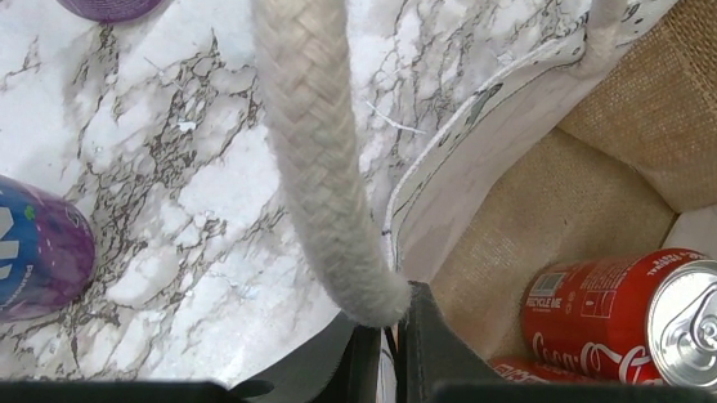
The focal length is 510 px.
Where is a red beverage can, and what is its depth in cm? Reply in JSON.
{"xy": [671, 316], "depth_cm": 18.7}
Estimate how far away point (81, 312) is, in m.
0.257
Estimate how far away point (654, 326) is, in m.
0.186
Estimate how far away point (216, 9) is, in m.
0.286
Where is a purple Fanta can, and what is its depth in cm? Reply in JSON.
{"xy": [46, 241], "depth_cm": 20.9}
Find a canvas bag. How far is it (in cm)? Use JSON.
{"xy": [685, 125], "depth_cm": 21.0}
